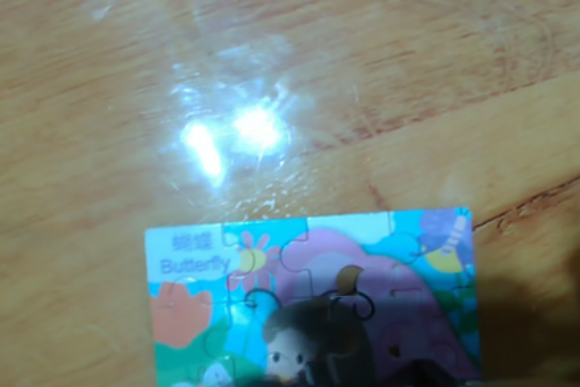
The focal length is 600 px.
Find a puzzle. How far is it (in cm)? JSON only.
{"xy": [386, 259], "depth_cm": 22.3}
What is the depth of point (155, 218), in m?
0.22
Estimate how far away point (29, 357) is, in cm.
22.6
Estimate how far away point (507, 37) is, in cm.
22.1
